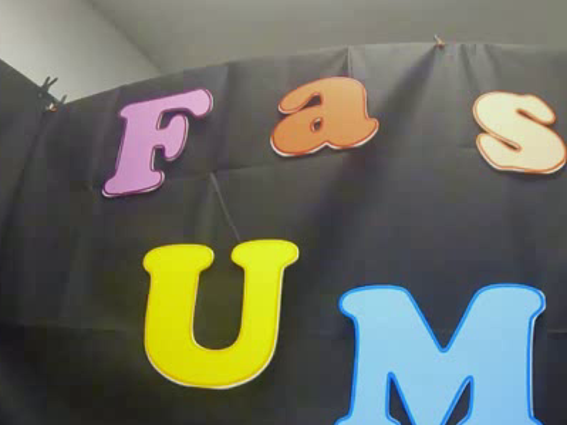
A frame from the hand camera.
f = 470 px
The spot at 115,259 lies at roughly 94 centimeters from the camera.
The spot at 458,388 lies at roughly 63 centimeters from the camera.
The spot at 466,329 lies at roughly 67 centimeters from the camera.
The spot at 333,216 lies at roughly 85 centimeters from the camera.
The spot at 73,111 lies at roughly 125 centimeters from the camera.
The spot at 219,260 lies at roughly 87 centimeters from the camera.
